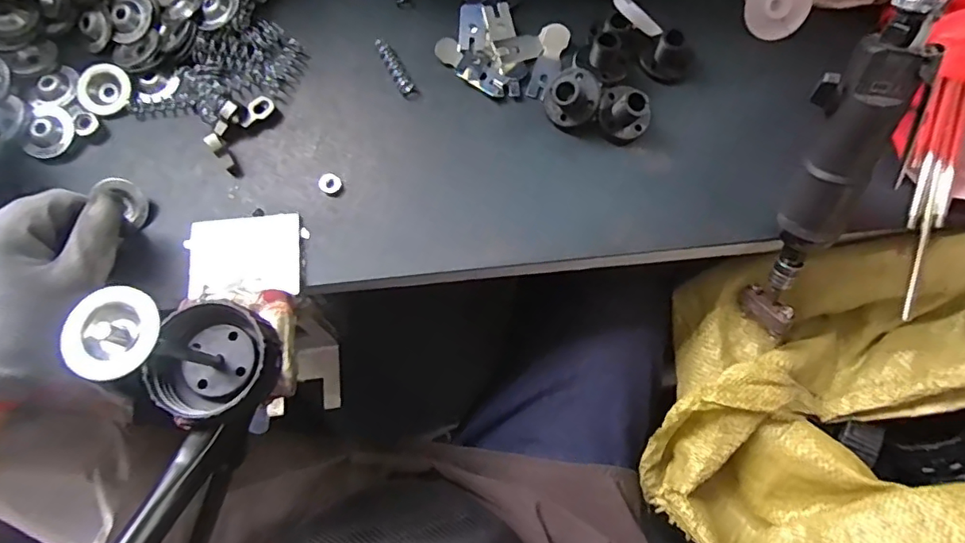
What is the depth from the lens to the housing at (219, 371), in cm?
30.9
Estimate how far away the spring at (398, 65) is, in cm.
42.1
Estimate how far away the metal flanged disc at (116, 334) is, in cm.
22.4
